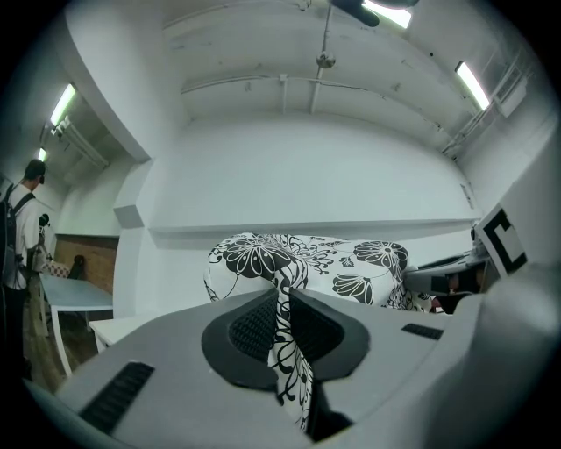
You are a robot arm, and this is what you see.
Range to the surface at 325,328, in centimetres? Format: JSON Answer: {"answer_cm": 6.1}
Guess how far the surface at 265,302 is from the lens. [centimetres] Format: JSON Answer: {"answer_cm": 8.3}
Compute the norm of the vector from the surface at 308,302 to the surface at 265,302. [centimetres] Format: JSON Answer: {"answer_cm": 2.9}
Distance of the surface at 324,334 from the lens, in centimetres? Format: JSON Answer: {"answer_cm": 6.1}
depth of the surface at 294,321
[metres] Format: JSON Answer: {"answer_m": 0.089}
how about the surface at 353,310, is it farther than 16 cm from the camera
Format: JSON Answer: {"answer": false}
